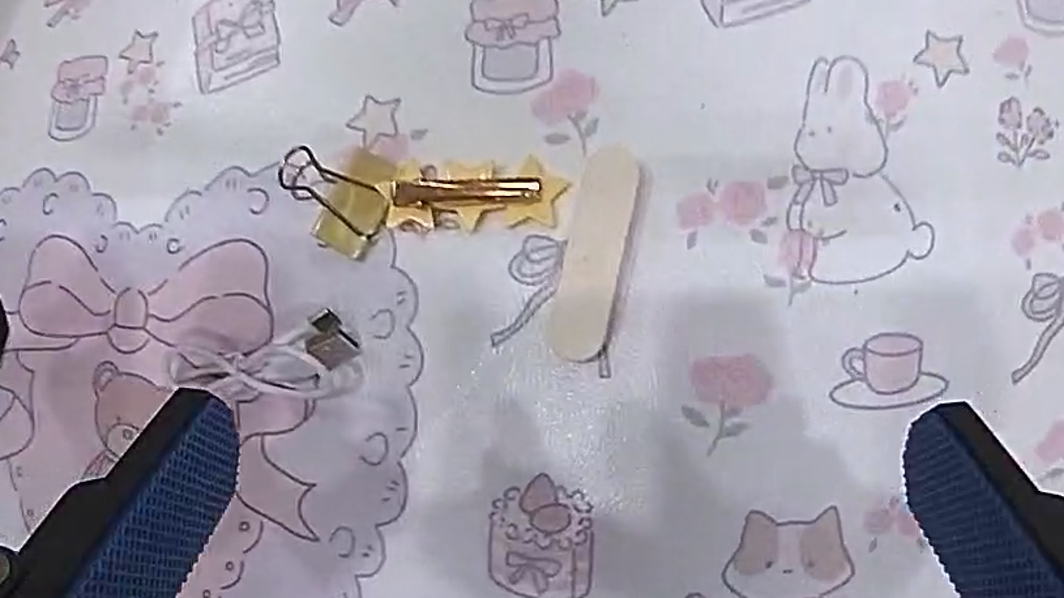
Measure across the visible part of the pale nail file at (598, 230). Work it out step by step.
Actual size ≈ 6.9 cm
Edge pixels: (570, 360), (617, 146)
Size in pixels = √((617 − 570)² + (360 − 146)²) = 219 px
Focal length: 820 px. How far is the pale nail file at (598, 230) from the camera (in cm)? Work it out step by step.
Distance = focal length × actual size ÷ size in pixels = 820 × 6.9 ÷ 219 = 25.8 cm
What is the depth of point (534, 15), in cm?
28.1
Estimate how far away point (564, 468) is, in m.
0.241
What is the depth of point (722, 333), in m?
0.245
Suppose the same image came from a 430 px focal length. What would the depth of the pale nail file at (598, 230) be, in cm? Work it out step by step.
Distance = focal length × actual size ÷ size in pixels = 430 × 6.9 ÷ 219 = 13.5 cm
